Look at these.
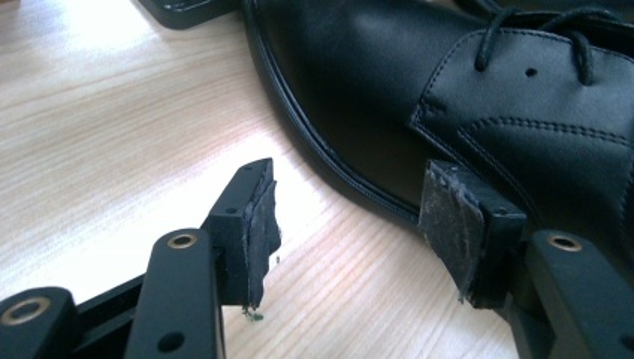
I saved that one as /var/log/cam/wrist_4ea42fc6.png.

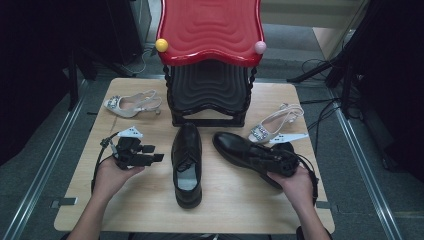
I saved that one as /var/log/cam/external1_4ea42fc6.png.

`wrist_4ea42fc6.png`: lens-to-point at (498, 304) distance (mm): 78
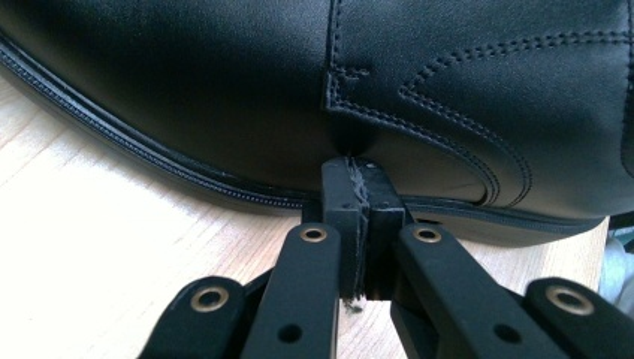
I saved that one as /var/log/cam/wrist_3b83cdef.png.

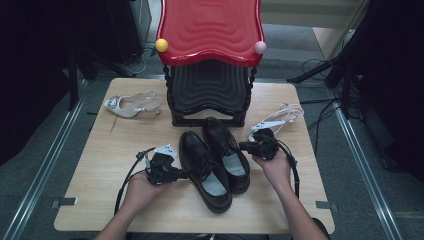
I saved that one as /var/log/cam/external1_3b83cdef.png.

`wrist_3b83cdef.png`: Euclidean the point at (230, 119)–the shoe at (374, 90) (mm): 47
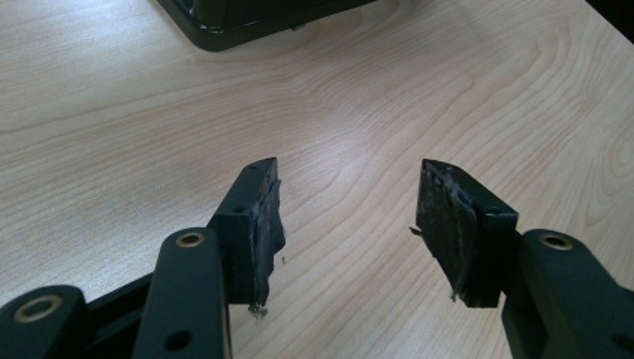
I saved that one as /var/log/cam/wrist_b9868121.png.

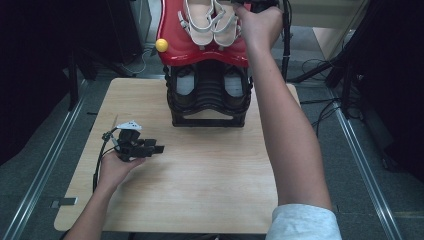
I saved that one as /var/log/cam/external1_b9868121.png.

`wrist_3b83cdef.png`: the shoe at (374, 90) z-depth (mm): 83
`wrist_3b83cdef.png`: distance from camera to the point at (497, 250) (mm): 164
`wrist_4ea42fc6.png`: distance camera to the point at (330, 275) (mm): 153
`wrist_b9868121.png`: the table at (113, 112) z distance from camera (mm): 147
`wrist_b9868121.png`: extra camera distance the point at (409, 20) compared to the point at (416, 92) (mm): 39
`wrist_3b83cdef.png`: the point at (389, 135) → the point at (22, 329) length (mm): 115
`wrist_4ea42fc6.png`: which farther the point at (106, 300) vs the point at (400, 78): point at (400, 78)
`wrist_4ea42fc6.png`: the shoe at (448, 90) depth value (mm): 129
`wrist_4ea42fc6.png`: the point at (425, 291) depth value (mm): 163
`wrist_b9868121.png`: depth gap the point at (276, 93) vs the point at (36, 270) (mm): 71
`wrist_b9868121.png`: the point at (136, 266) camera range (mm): 123
